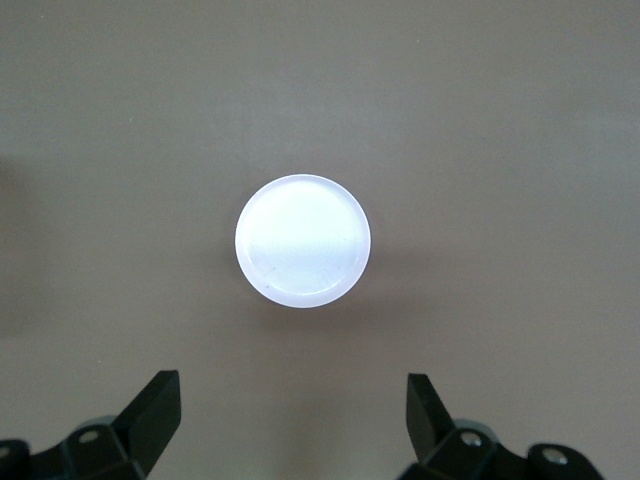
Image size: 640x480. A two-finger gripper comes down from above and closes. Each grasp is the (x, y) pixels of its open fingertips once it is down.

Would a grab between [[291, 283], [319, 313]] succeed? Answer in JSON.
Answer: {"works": false, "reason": "slips"}

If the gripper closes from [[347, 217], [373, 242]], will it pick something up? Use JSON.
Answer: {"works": false, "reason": "slips"}

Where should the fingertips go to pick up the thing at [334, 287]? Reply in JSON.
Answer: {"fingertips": [[343, 234], [378, 225]]}

